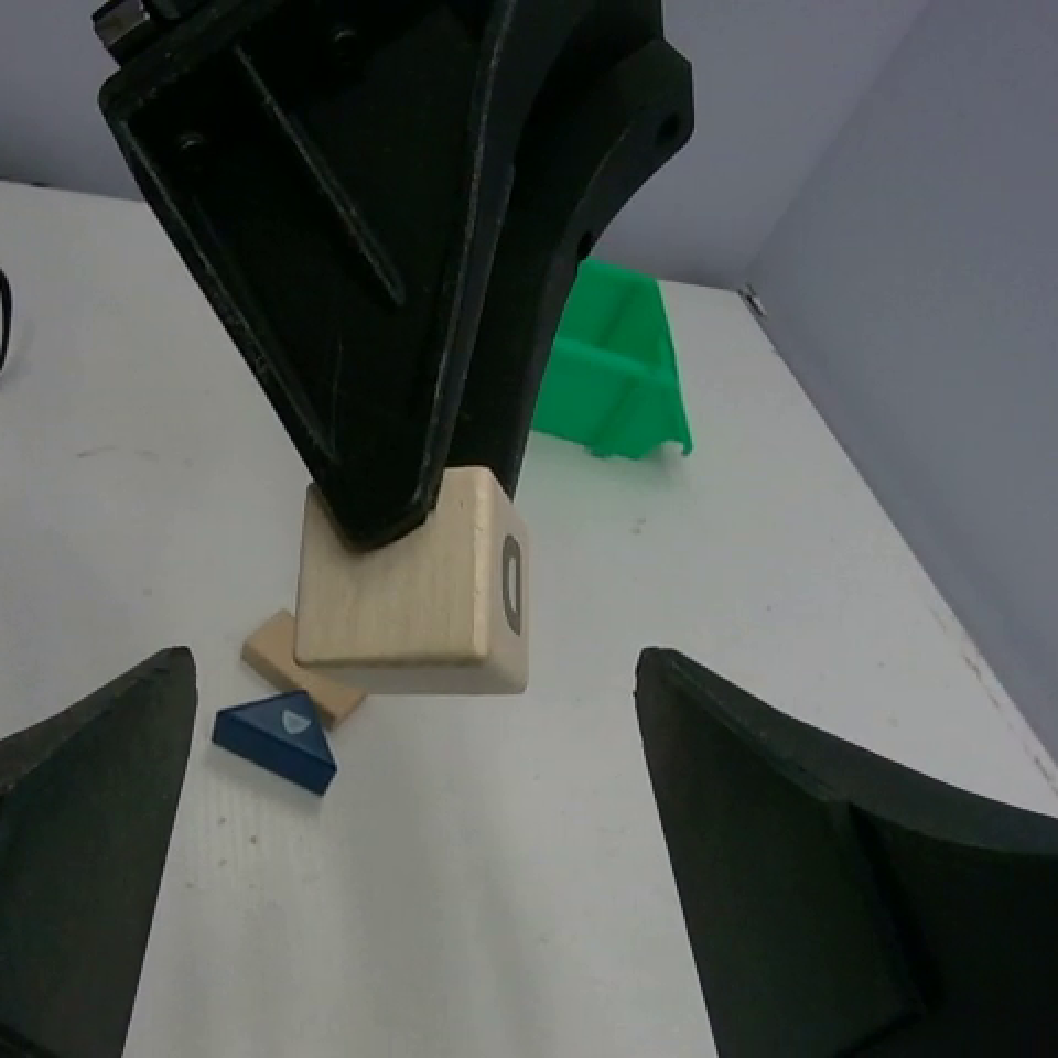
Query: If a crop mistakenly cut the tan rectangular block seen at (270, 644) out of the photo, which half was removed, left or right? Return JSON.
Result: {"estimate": "left"}
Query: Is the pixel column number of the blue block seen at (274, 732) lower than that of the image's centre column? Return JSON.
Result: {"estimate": "yes"}
